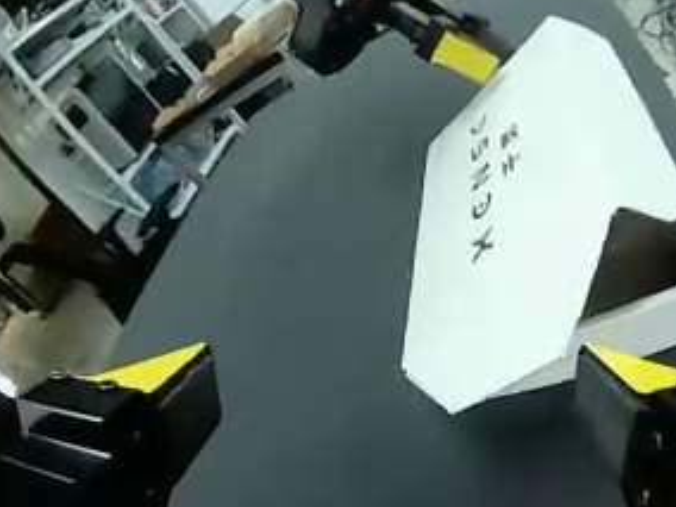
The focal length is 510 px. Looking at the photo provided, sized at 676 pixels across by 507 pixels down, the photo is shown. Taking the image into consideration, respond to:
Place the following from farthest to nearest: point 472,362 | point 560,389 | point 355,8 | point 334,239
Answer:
point 334,239
point 355,8
point 560,389
point 472,362

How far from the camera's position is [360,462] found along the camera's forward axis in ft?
0.941

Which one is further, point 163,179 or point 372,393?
point 163,179

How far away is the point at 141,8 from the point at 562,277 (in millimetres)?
3903

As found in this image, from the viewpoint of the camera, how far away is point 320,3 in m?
0.310

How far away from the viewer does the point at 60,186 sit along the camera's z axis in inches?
117.79

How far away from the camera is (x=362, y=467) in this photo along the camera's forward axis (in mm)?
283

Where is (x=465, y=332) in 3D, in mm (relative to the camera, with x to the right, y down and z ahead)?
(56, 36, 219)

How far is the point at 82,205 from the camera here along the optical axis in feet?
10.145

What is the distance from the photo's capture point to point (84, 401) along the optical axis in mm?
77

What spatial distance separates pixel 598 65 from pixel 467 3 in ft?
1.751

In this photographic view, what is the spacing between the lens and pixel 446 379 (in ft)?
0.708

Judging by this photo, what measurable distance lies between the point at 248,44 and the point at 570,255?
155.5 centimetres

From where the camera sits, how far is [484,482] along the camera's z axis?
22.8 cm

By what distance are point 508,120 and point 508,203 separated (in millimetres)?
69

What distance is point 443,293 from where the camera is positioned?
25.3cm

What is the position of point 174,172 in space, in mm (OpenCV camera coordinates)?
(-1111, -518, 3247)

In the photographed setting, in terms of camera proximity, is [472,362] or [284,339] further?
[284,339]

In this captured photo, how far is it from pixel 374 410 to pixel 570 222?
180 millimetres

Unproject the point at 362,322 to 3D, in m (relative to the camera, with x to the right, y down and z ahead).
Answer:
(0.018, 0.051, 0.370)

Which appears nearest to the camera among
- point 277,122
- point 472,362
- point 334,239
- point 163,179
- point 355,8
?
point 472,362

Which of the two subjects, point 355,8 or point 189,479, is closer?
point 355,8

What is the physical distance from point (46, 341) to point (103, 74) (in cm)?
232.5
